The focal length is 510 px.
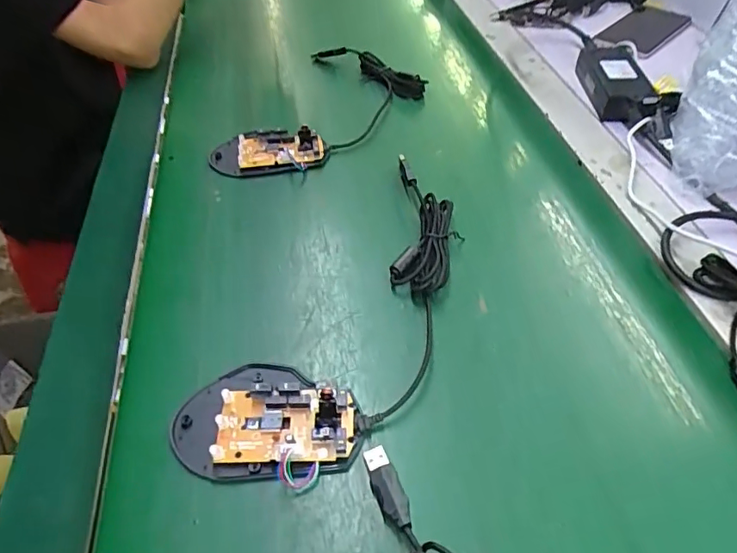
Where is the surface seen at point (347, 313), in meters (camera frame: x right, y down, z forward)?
(-0.015, 0.026, 0.367)

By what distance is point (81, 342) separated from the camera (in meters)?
0.34

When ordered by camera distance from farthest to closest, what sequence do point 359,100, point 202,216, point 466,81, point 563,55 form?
point 359,100
point 563,55
point 466,81
point 202,216

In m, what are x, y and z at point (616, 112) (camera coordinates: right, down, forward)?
(0.248, -0.164, 0.512)

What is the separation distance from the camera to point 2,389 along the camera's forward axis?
2.917 feet

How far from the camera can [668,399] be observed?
0.32 metres

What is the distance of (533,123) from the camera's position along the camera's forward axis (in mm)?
620

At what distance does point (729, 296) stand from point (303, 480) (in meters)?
0.32

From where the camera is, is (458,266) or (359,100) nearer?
(458,266)

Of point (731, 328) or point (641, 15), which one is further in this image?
point (641, 15)

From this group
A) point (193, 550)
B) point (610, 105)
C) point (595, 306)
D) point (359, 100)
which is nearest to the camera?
point (193, 550)

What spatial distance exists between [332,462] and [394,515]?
4.6 centimetres

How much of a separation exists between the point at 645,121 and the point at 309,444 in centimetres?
42.9

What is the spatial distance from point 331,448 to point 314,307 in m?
0.11

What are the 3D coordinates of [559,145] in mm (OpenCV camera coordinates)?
(234, -161, 627)

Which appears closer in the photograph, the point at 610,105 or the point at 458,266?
the point at 458,266

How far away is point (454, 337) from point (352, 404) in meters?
0.09

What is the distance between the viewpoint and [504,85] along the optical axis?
23.22 inches

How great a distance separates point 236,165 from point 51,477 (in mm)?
299

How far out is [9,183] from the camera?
79.8 cm

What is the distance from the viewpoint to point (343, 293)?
379 millimetres

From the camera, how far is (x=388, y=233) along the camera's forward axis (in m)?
0.53

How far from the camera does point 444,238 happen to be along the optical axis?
398 mm
